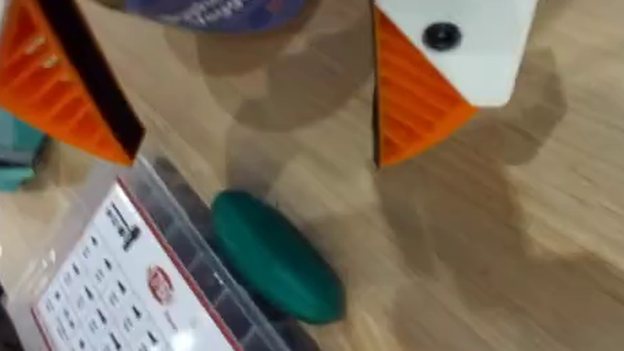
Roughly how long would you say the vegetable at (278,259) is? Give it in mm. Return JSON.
{"result_mm": 91}

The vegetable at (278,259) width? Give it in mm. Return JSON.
{"result_mm": 36}

